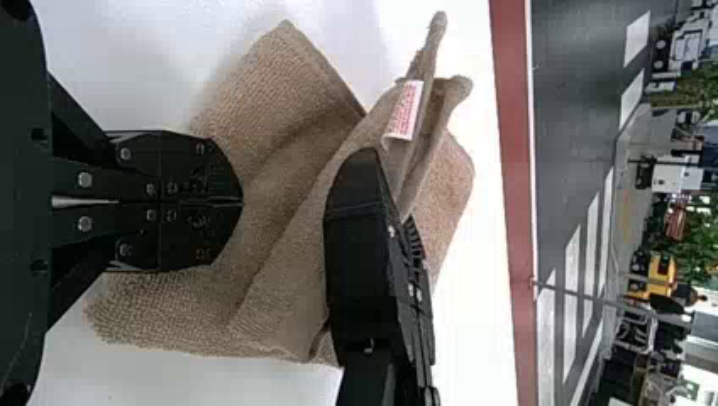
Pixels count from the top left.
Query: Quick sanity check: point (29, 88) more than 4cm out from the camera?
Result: yes
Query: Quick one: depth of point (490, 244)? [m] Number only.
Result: 0.454
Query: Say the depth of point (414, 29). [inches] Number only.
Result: 11.9
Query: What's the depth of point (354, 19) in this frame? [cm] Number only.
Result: 25.9
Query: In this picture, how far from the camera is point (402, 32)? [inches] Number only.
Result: 11.5
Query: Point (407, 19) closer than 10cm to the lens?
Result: no
